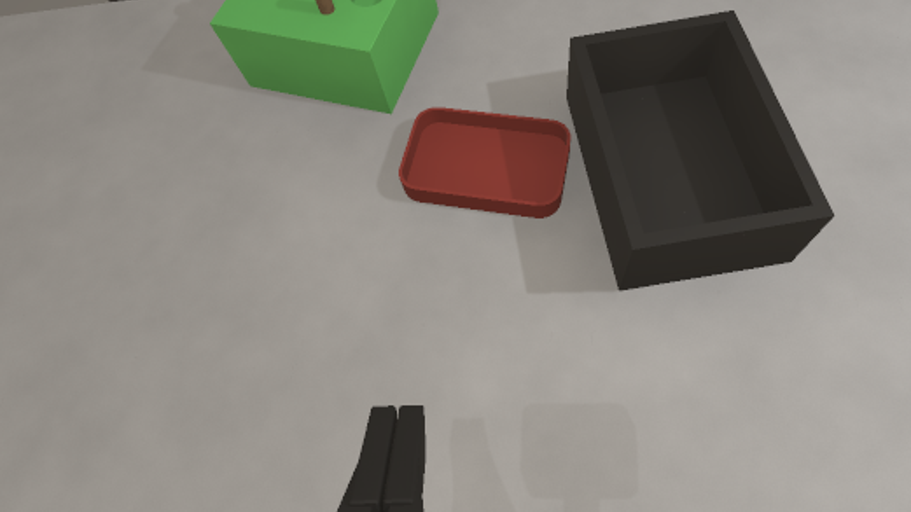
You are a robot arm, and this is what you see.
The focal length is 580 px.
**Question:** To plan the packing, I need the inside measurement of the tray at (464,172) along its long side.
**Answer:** approx. 9 centimeters

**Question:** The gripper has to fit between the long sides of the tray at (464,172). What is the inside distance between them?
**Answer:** approx. 6 centimeters

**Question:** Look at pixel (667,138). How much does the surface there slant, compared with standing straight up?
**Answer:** approx. 90 deg

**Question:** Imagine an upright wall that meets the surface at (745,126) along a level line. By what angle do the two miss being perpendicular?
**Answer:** approx. 90 deg

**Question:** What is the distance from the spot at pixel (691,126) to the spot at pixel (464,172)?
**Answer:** approx. 14 centimeters

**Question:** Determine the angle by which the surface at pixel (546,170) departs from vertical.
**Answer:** approx. 90 deg

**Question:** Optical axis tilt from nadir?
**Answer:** approx. 26 deg

